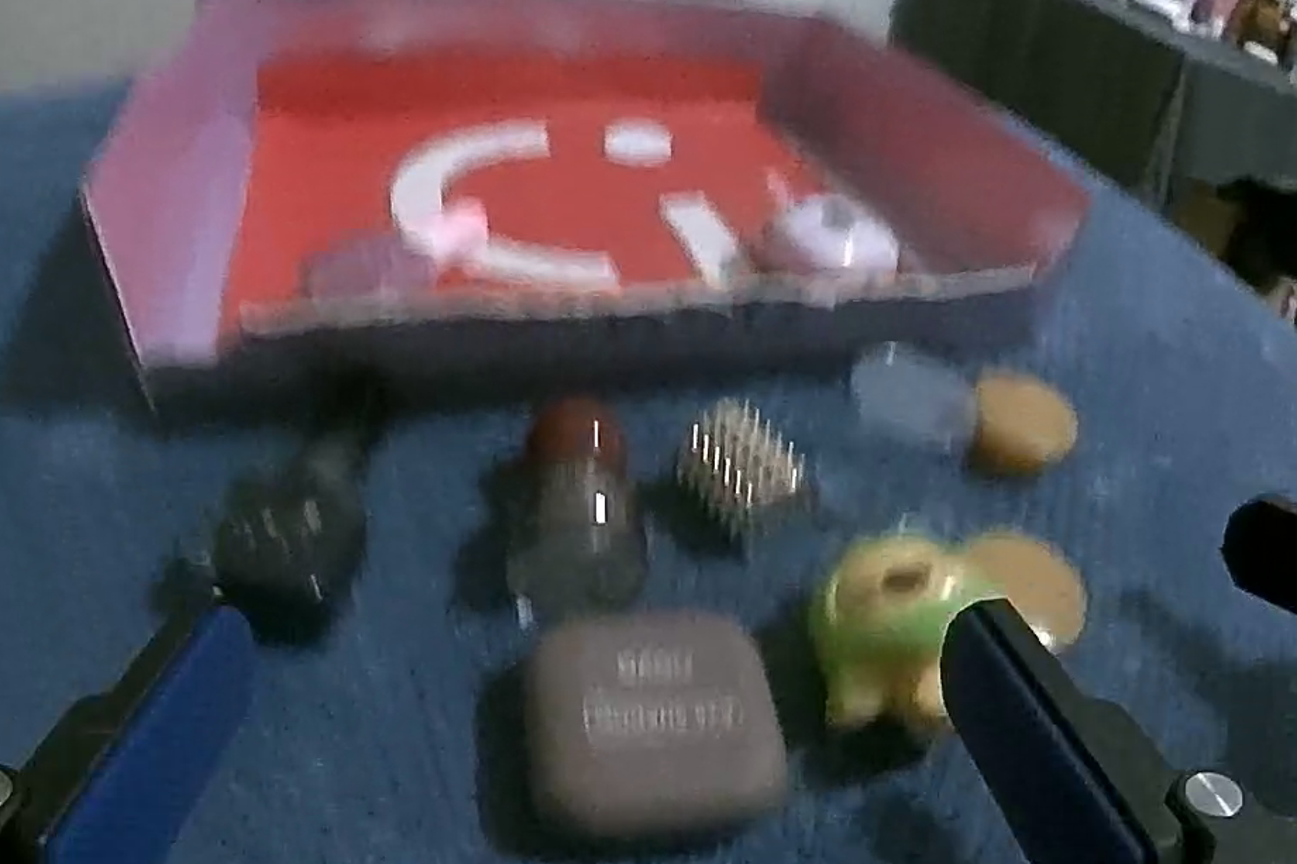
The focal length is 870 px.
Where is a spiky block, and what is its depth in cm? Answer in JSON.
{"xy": [740, 467], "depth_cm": 20.5}
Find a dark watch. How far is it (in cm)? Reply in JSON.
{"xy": [289, 525], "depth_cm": 17.5}
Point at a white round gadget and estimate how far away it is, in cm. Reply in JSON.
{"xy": [824, 241], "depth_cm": 29.9}
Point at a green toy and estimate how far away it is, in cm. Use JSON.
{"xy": [888, 612], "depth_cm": 16.1}
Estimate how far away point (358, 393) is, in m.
0.222
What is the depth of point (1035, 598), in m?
0.184
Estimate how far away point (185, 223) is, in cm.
28.1
